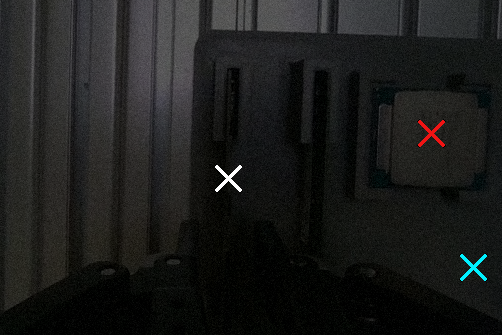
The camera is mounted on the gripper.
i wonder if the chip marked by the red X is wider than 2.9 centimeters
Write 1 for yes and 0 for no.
1
